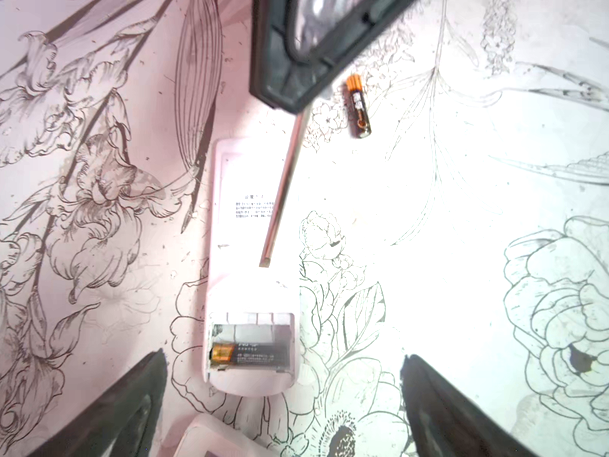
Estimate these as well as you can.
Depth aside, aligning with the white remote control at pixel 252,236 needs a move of 1.7 cm to the left and 0.9 cm up.
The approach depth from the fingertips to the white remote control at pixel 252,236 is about 7.7 cm.
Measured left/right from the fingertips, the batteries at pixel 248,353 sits 1.9 cm to the left.
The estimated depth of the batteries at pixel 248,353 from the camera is 15.0 cm.
